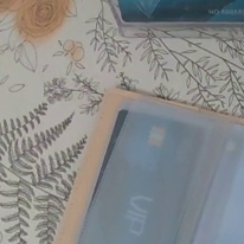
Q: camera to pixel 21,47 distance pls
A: ~32.6 cm
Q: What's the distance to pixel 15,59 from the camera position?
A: ~32.5 cm
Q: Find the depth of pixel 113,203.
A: ~25.9 cm
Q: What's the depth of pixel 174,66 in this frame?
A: ~27.3 cm
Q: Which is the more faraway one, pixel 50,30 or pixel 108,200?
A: pixel 50,30
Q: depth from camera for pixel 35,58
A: ~31.8 cm
